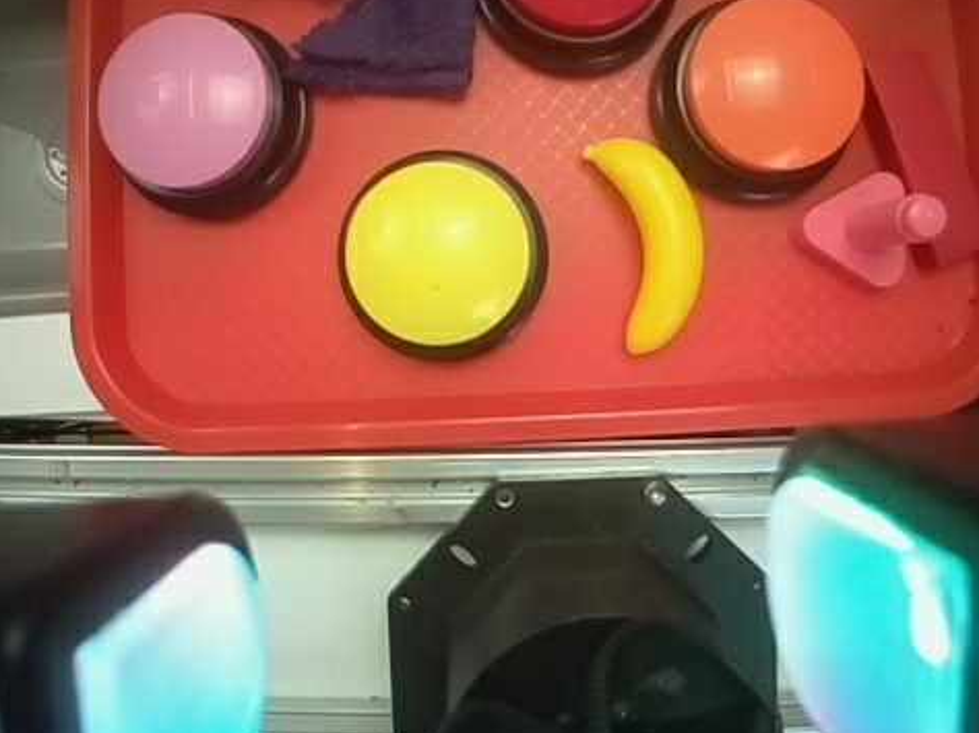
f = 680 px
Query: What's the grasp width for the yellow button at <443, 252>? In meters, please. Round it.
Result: 0.08
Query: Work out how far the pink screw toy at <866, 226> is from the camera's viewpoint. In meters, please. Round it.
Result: 0.28
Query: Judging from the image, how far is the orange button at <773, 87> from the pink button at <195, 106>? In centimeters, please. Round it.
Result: 23
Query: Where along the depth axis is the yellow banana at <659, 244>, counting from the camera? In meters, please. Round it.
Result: 0.28
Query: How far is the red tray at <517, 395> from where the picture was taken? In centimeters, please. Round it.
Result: 29
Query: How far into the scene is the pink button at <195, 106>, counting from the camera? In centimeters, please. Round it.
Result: 26
